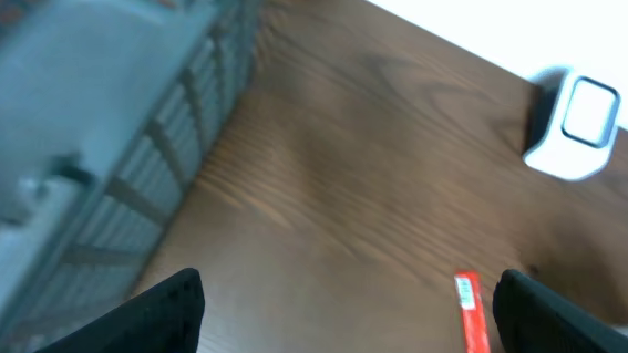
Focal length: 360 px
Input: How far is the grey basket at [123, 38] from the fingertips, broken down into sideways, up-down and forward-back? [millimetres]
Output: left: 260 millimetres / up: 19 millimetres / forward: 366 millimetres
Input: Along the approach vector, what's the offset from the TCP to the red stick packet at [467, 277]? [millimetres]
Output: approximately 259 millimetres
Input: How far apart sideways are the gripper tips and the red stick packet at [467, 277], and in what direction? [millimetres]
Output: right: 148 millimetres
